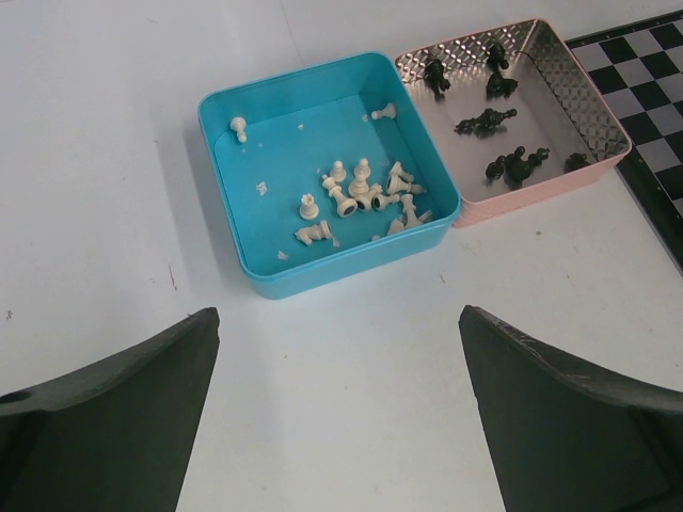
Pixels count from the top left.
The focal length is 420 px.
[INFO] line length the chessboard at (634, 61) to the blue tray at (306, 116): 35 cm
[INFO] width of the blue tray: 20 cm
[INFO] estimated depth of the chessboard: 44 cm
